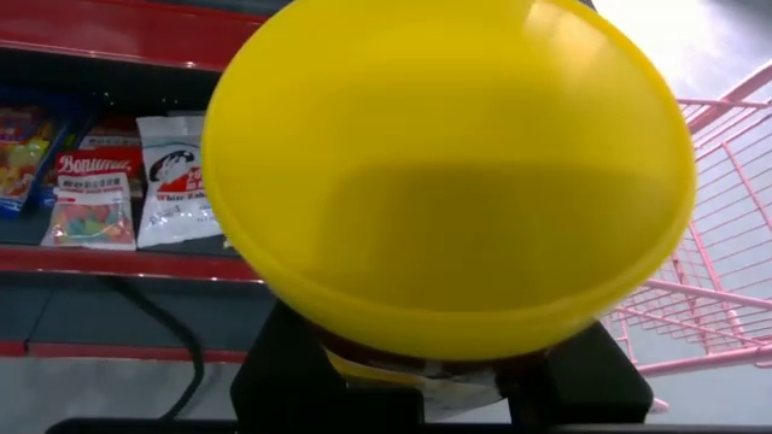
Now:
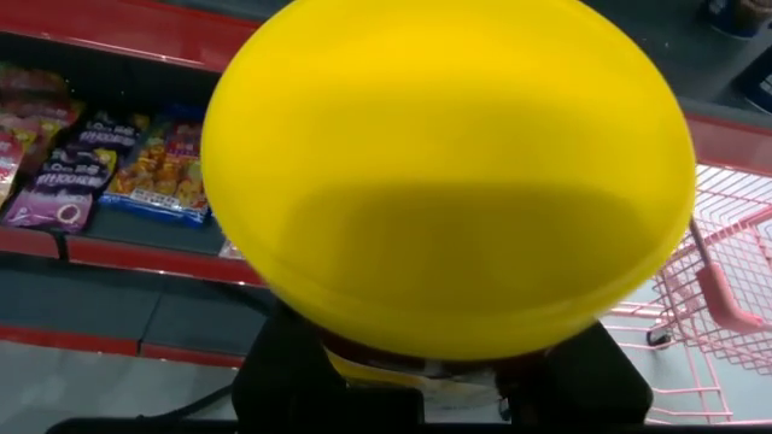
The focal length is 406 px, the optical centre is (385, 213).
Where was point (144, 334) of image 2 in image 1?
[31, 334]
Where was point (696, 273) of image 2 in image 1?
hidden
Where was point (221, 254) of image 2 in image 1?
[45, 244]
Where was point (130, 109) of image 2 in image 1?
out of view
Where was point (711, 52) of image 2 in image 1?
out of view
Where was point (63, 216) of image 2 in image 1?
out of view
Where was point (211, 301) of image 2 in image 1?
[106, 295]
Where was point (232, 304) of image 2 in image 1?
[128, 296]
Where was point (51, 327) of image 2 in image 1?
out of view
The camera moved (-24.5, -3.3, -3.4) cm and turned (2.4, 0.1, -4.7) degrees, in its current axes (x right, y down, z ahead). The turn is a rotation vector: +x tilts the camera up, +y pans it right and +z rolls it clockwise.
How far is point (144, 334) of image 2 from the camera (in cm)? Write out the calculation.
In image 1: (31, 334)
Lens distortion: small
With the camera's turn undone = (31, 334) rotated by (-2.4, -0.1, 4.7) degrees = (16, 323)
Parallax in x = 16 - 144 = -128 px
Pixels from centre = 16 - 385 = -369 px
Depth = (focal length * move right - pixels from centre * move ahead) / parallax = (406 * (-24.5) - (-369) * (-3.4)) / (-128) = (-9947 - 1254.6) / (-128) = -11201.6 / (-128) = 87.5 cm
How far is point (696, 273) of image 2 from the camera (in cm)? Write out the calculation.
In image 1: hidden, so can't triangulate
Depth by eye ~ 53.8 cm
